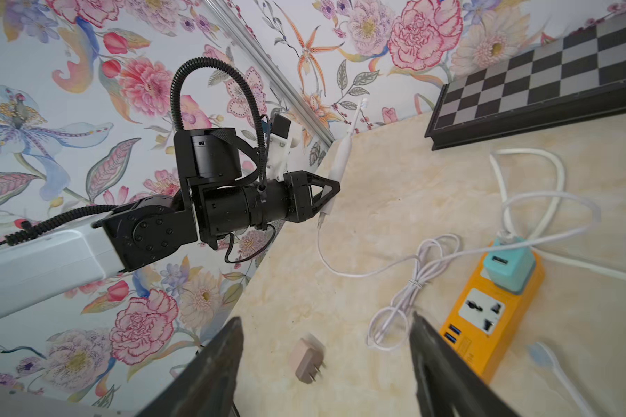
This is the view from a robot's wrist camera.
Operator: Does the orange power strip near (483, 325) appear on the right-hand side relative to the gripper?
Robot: Yes
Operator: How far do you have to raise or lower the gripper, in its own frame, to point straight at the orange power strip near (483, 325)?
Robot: Down by 12.7 cm
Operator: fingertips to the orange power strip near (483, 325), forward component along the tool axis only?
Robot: About 10.0 cm
